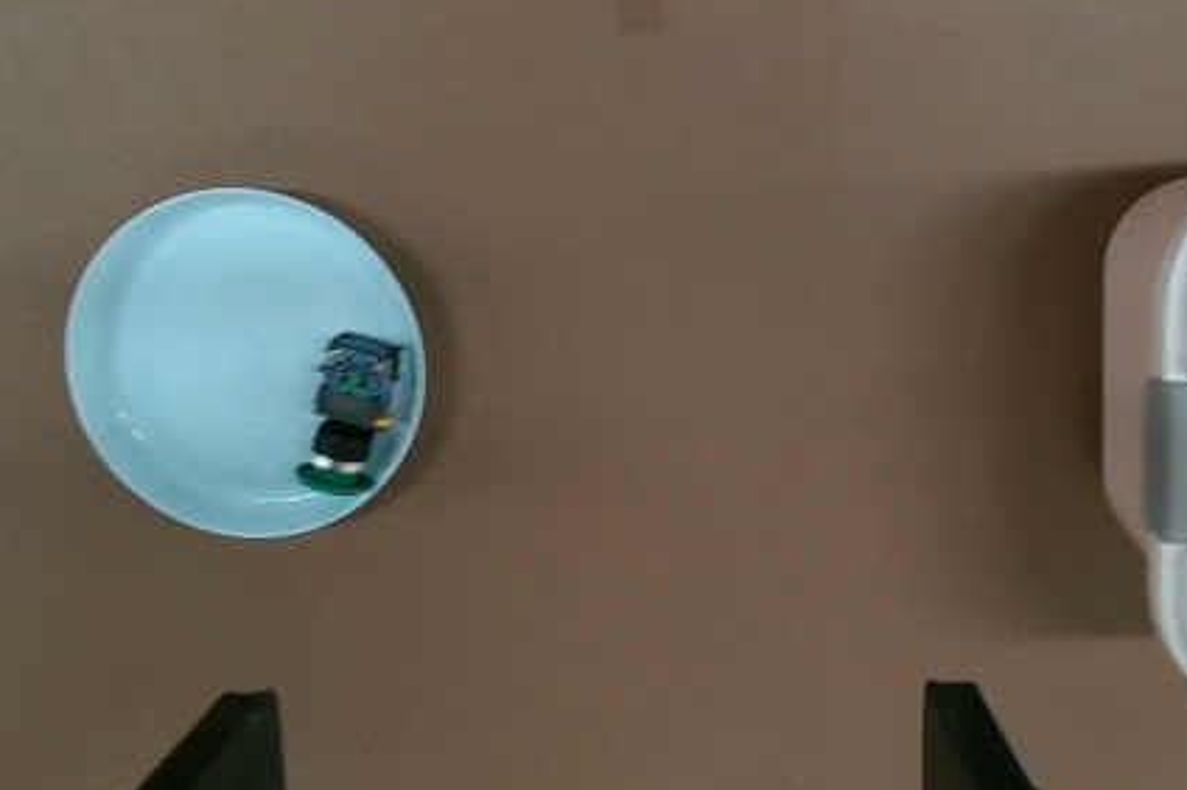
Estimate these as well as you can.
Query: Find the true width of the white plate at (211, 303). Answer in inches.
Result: About 7.2in
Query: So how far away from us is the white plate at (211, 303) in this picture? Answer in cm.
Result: About 56.4cm
